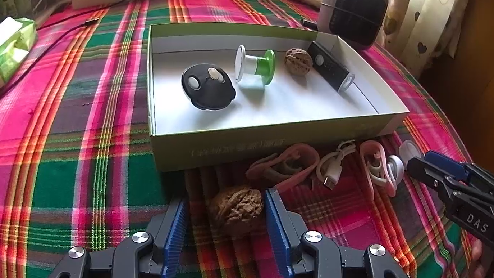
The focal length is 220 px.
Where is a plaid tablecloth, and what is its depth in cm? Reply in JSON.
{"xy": [56, 181], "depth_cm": 11.6}
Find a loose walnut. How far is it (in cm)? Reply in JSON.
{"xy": [235, 209], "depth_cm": 10.7}
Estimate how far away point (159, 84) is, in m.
0.183
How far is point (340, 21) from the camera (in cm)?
28.7
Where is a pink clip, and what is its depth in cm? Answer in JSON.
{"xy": [283, 167], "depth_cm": 13.7}
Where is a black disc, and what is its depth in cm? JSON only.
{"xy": [208, 86], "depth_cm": 15.9}
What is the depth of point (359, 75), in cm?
22.9
